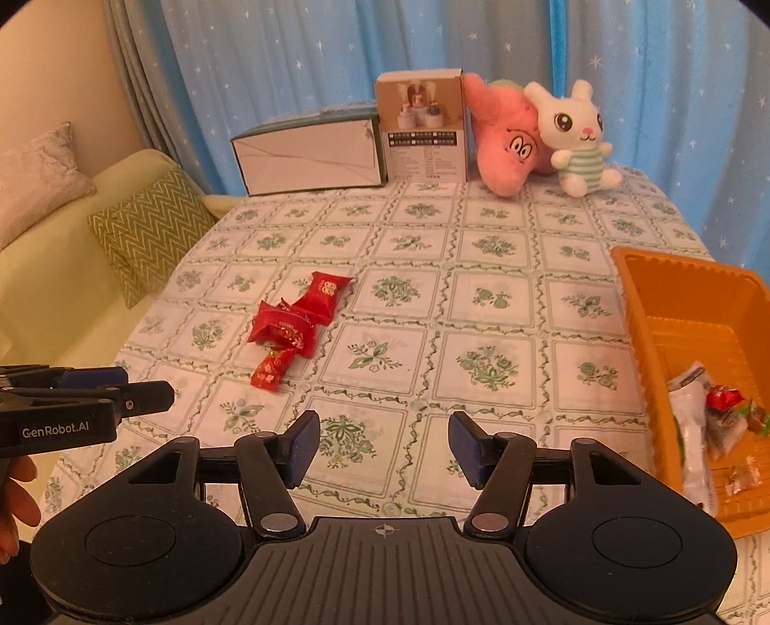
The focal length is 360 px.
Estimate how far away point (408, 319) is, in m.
0.35
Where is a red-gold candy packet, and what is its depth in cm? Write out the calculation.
Location: (271, 369)
Edge pixels: (261, 388), (284, 348)
Size in pixels = √((284 - 261)² + (388 - 348)²) = 46 px
Physical size ≈ 4.2 cm
Depth = focal length × physical size / size in pixels = 360 × 4.2 / 46 = 32.9 cm
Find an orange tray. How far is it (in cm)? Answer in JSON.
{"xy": [688, 309], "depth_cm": 28.0}
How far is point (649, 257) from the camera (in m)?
0.27
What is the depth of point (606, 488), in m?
0.06
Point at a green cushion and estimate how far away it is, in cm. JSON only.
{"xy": [150, 229], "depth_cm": 99.8}
